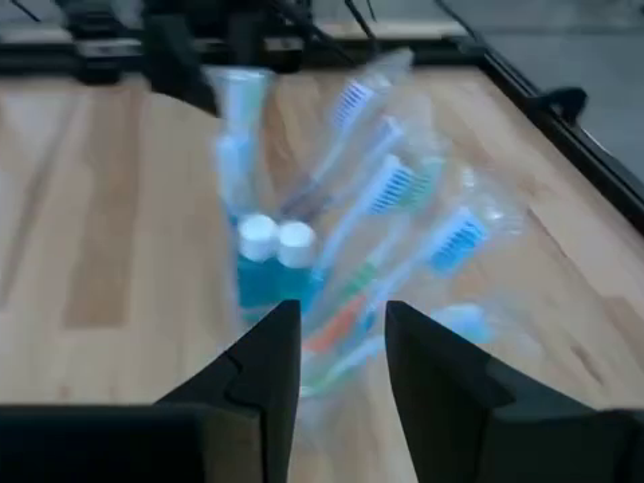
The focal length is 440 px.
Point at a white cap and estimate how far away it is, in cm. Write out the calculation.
Pixel: (297, 236)
Edge pixels: (297, 222), (297, 267)
Size in pixels = 267 - 222 = 45 px
True size: about 2.8 cm
Distance from the camera = focal length * true size / size in pixels = 440 * 2.8 / 45 = 27.4 cm
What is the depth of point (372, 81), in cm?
24.1
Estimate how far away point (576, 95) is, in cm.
55.8
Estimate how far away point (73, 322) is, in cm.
32.0
